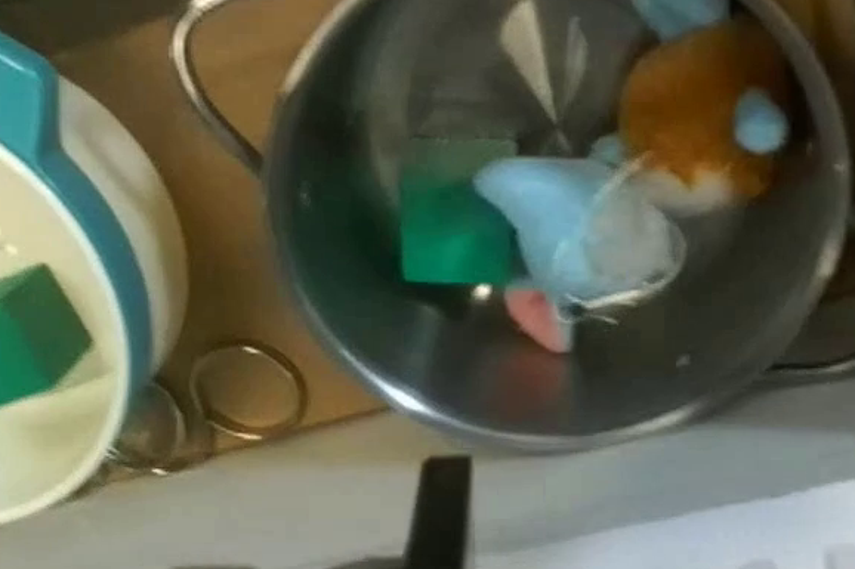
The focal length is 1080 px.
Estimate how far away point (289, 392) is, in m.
0.340
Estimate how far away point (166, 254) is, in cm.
29.4
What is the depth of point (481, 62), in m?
0.273
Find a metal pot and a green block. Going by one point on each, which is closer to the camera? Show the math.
Metal pot: at (482, 36), depth ≈ 26.9 cm
Green block: at (9, 339), depth ≈ 30.5 cm
Depths: 26.9 < 30.5
Closer: metal pot
